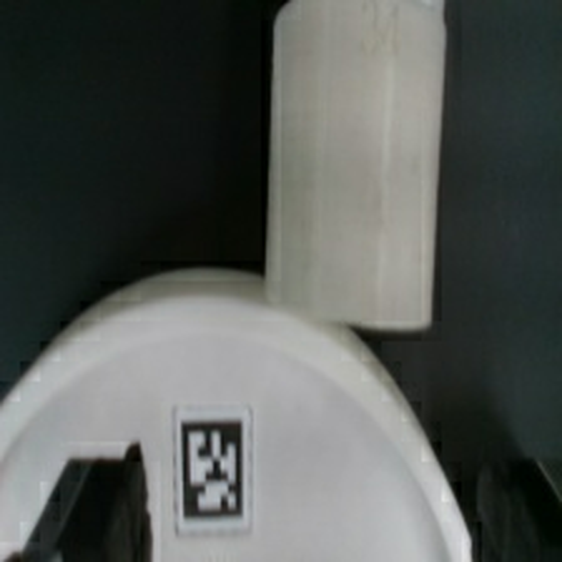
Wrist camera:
the black-and-white square tag physical width ... 0.9 in
the black-and-white square tag observed depth ... 5.1 in
